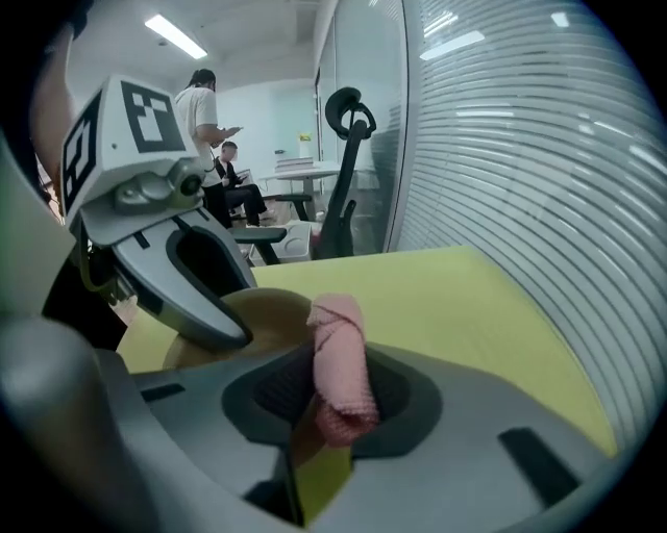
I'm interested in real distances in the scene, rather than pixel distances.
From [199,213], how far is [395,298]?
9.01 inches

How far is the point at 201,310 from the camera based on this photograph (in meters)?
0.080

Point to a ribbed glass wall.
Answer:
[521,157]

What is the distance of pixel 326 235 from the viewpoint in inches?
22.58

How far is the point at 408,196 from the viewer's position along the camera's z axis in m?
0.505

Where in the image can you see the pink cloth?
(339, 355)

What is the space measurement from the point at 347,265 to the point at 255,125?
3578mm

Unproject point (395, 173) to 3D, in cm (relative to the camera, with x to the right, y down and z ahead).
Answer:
(22.4, -32.6, 50.3)

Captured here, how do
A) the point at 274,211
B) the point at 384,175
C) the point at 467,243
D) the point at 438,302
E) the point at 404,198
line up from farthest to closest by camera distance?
the point at 274,211
the point at 384,175
the point at 404,198
the point at 467,243
the point at 438,302

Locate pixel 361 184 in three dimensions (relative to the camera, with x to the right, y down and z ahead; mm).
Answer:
(163, -466, 869)

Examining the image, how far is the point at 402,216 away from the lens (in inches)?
21.87

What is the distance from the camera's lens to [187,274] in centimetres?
8.3

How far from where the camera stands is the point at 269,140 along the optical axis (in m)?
2.407

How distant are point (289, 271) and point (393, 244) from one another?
53.1cm

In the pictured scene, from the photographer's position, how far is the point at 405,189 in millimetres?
495

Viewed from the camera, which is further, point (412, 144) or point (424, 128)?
point (412, 144)

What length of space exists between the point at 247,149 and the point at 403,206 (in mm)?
3380

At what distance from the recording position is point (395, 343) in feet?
0.445

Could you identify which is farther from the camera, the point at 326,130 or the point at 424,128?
the point at 326,130
